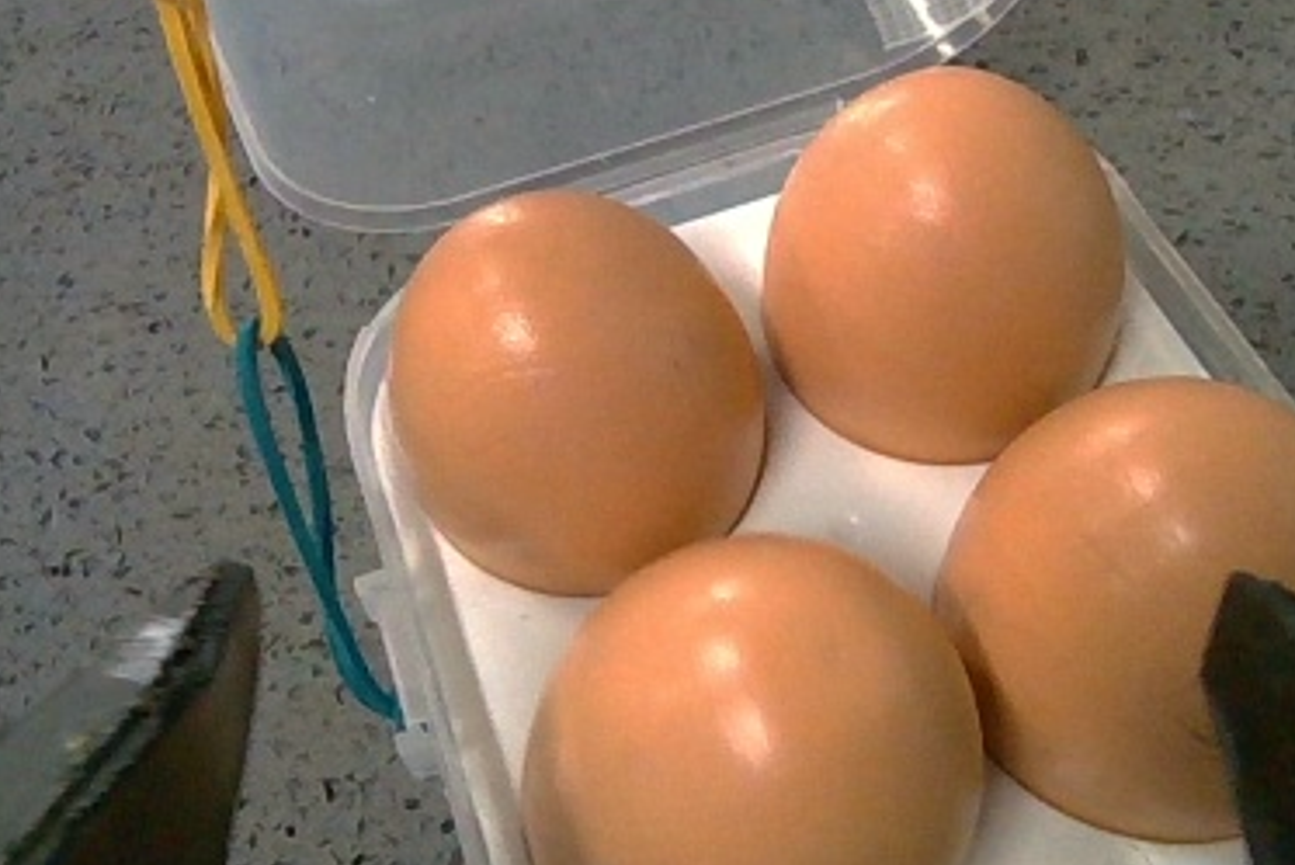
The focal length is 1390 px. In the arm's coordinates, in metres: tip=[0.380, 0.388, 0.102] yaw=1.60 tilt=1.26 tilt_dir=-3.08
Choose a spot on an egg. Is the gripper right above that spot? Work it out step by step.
Egg: pixel (751, 759)
Where the gripper would land: (716, 721)
Offset right in the picture ≈ 0.003 m
Offset up in the picture ≈ -0.003 m
Picture right, in the arm's axes = (cos(yaw), sin(yaw)) = (cos(1.60), sin(1.60)) = (-0.029, 1.000)
Picture up, in the arm's axes = (-sin(yaw), cos(yaw)) = (-1.000, -0.029)
Move = offset right × picture right + offset up × picture up = 0.003 × (-0.029, 1.000) + (-0.003) × (-1.000, -0.029) = (0.003, 0.003) m
Goal = tip + move = (0.380, 0.388) + (0.003, 0.003) = (0.383, 0.391) m
Distance to move = √(0.003² + 0.003²) = 0.004 m
Lined up (within 0.02 m)? 0.004 < 0.02, so yes
